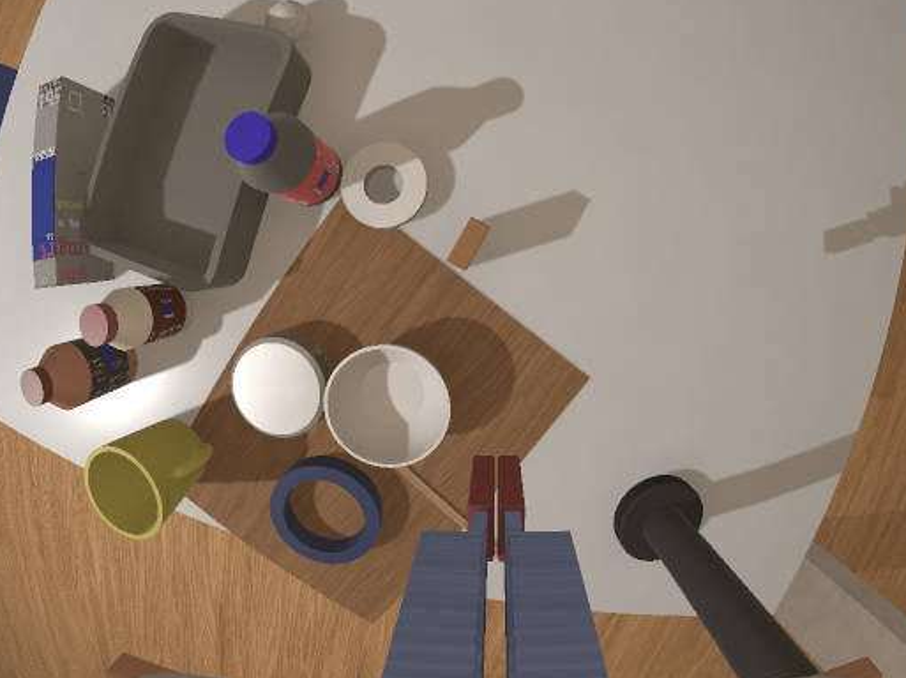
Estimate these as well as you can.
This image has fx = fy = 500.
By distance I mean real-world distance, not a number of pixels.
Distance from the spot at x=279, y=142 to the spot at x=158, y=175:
20.5 cm
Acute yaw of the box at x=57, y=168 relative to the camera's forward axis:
4°
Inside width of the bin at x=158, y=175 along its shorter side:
13.8 cm
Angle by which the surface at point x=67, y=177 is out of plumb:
0°
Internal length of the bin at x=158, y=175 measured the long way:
20.1 cm
